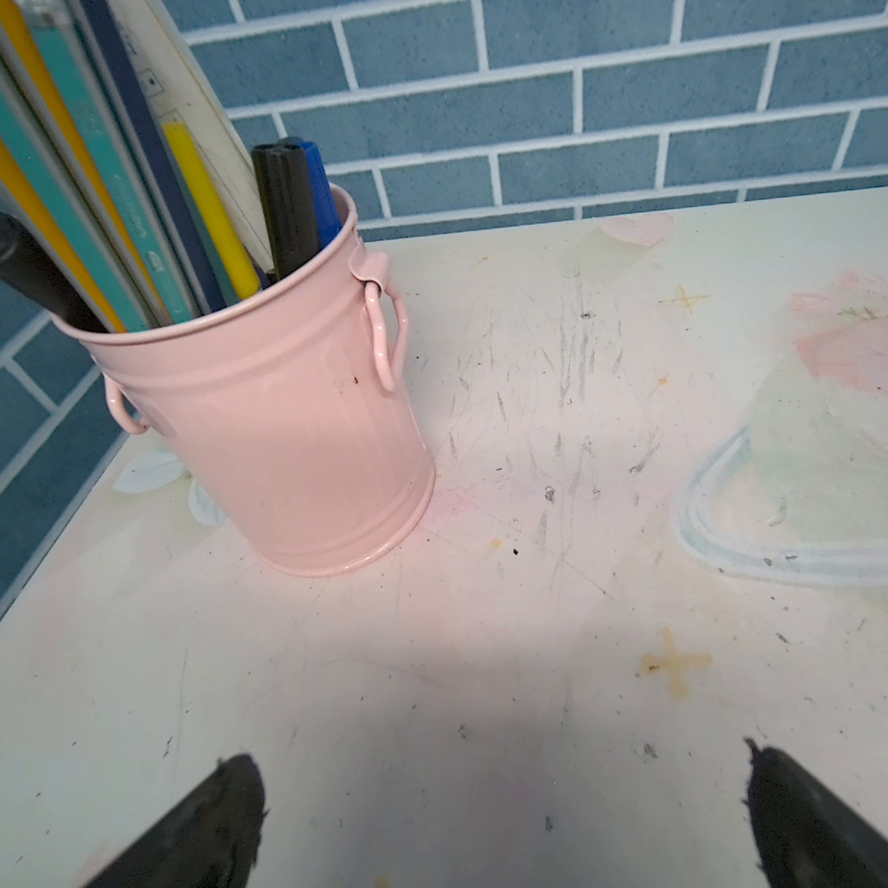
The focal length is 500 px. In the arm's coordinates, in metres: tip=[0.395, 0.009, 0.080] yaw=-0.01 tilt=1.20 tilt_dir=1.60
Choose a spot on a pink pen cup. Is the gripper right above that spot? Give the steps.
Pink pen cup: at (271, 390)
Spot straight below the gripper: (530, 829)
Error right in the image ≈ -0.070 m
Error up in the image ≈ 0.093 m
Image right, in the arm's axes = (cos(yaw), sin(yaw)) = (cos(-0.01), sin(-0.01)) = (1.000, -0.010)
Image up, in the arm's axes = (-sin(yaw), cos(yaw)) = (0.010, 1.000)
Move = error right · image right + error up · image up = -0.070 · (1.000, -0.010) + 0.093 · (0.010, 1.000) = (-0.069, 0.094) m
Goal = tip + move = (0.395, 0.009) + (-0.069, 0.094) = (0.326, 0.103) m
Distance to move = √((-0.069)² + 0.094²) = 0.117 m
Lined up (within 0.02 m)? 0.117 ≥ 0.02, so no
